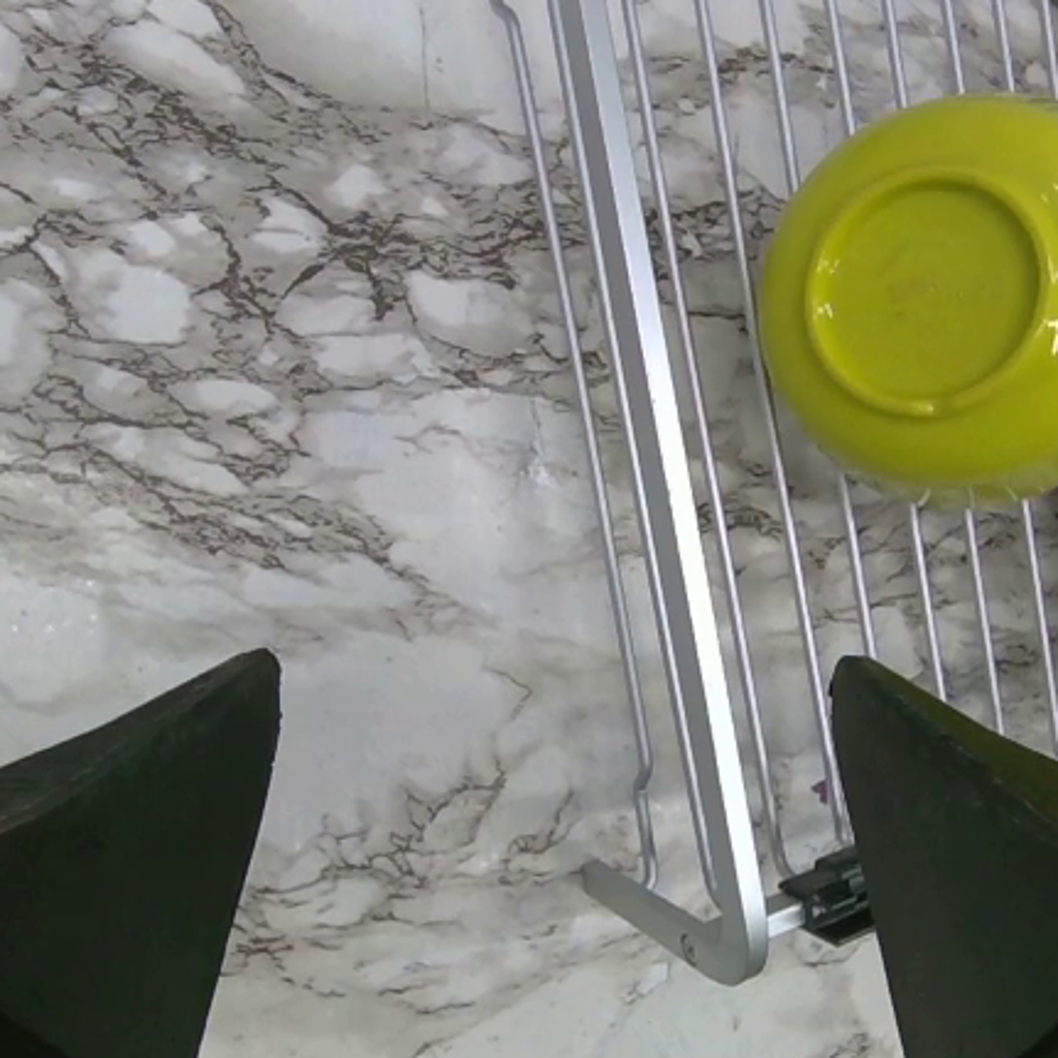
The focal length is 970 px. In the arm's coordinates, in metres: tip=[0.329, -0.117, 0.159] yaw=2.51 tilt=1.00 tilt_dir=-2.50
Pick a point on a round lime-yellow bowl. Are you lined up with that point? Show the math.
Round lime-yellow bowl: at (978, 285)
Spot straight below the gripper: (370, 649)
Offset right in the picture ≈ 0.117 m
Offset up in the picture ≈ 0.086 m
Picture right, in the arm's axes = (cos(yaw), sin(yaw)) = (cos(2.51), sin(2.51)) = (-0.807, 0.590)
Picture up, in the arm's axes = (-sin(yaw), cos(yaw)) = (-0.590, -0.807)
Move = offset right × picture right + offset up × picture up = 0.117 × (-0.807, 0.590) + 0.086 × (-0.590, -0.807) = (-0.145, 0.000) m
Target = tip + move = (0.329, -0.117) + (-0.145, 0.000) = (0.184, -0.117) m
Distance to move = √((-0.145)² + 0.000²) = 0.145 m
Lined up (within 0.02 m)? 0.145 ≥ 0.02, so no
